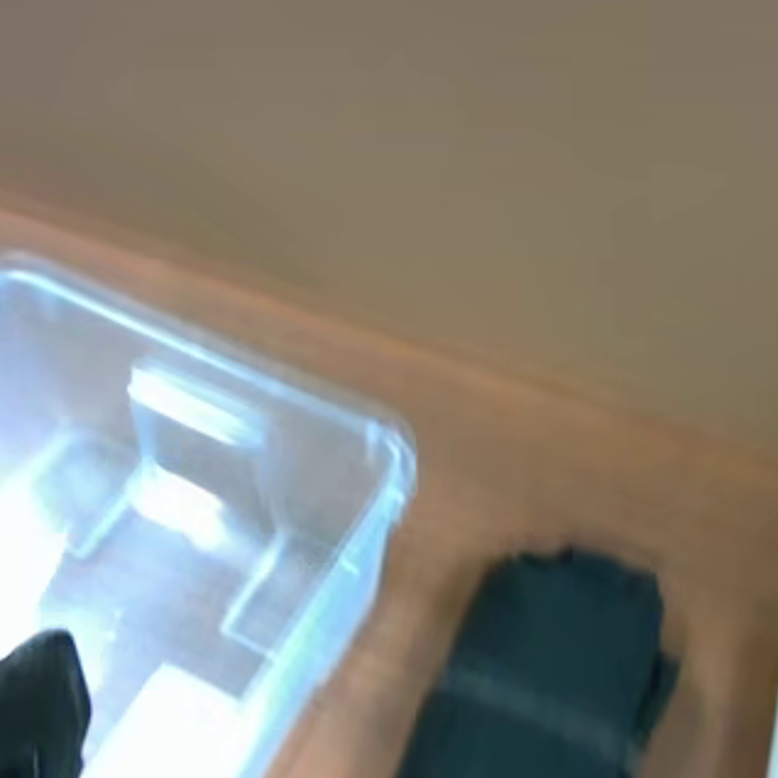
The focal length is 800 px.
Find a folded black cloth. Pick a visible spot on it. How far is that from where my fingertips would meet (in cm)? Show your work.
Where the fingertips would meet: at (485, 675), depth ~ 9.5 cm
Folded black cloth: at (544, 678), depth ~ 41.7 cm
Forward = object depth - fingertip depth = 41.7 - 9.5 = 32.2 cm
Right of the fingertips ~ 3.0 cm
Down from the fingertips ~ 12.1 cm
Distance = sqrt(forward**2 + right**2 + down**2) = sqrt(32.2**2 + 3.0**2 + 12.1**2) = 34.5 cm
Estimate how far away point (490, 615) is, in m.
0.45
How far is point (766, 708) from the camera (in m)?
0.47
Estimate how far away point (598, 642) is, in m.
0.44
